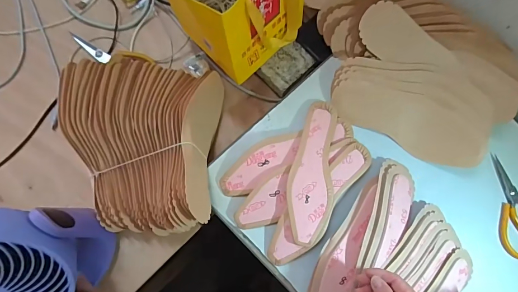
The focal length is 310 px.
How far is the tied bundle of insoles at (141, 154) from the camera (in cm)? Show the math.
Opposite edges: (136, 53), (136, 232)
Actual span: about 28.8 cm
Span in the image = 232 - 53 = 179 px
Depth = focal length * actual span / span in the image = 310 * 28.8 / 179 = 49.9 cm
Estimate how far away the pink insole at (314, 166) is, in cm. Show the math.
Opposite edges: (314, 102), (306, 246)
Actual span: about 24.2 cm
Span in the image = sqrt((314 - 306)^2 + (246 - 102)^2) = 144 px
Depth = focal length * actual span / span in the image = 310 * 24.2 / 144 = 52.1 cm
